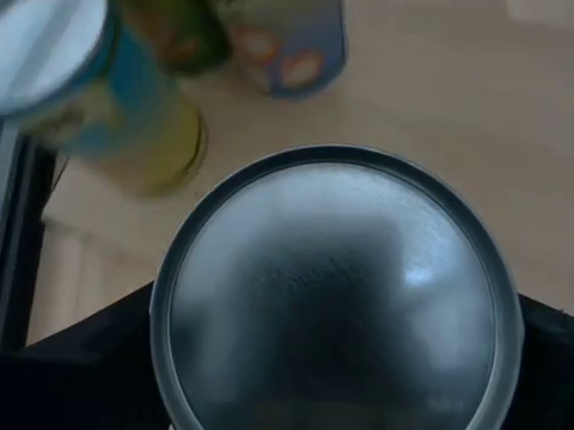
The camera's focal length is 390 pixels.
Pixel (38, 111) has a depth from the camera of 13.3 centimetres.
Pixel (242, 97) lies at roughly 22.3 centimetres from the camera.
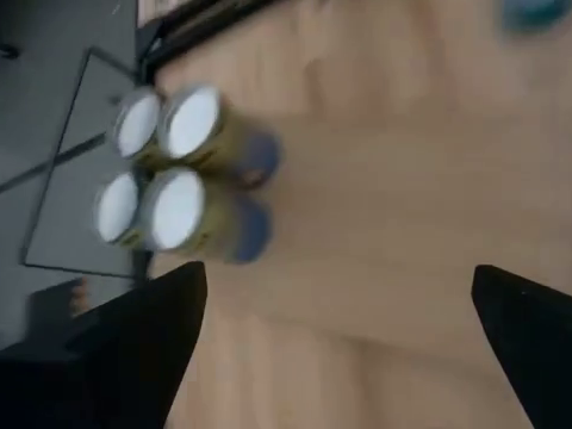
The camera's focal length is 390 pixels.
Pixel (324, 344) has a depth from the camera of 35.8 centimetres.
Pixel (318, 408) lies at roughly 34.6 centimetres from the camera.
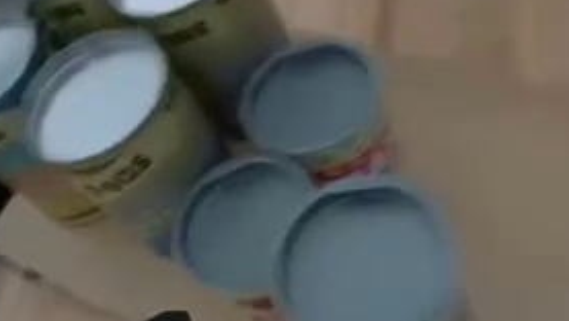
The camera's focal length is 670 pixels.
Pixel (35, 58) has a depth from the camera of 31.9 centimetres.
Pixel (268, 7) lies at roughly 33.0 centimetres from the camera.
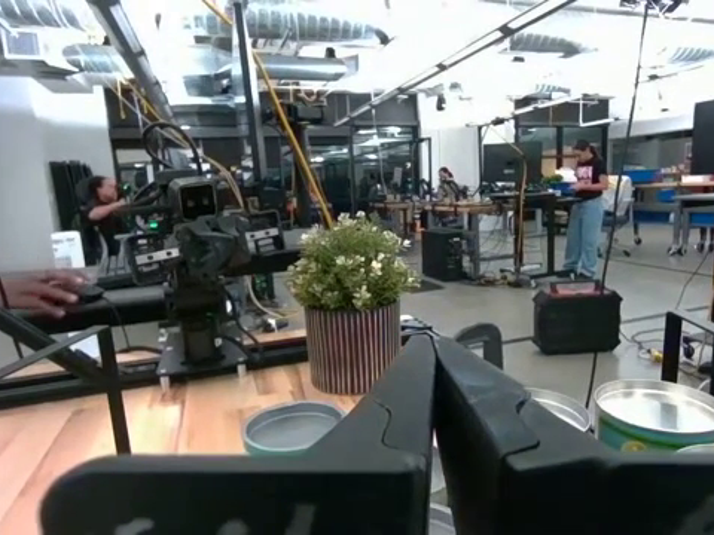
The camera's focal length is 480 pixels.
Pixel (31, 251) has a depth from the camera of 518.2 centimetres.
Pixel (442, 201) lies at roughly 502.6 centimetres from the camera.
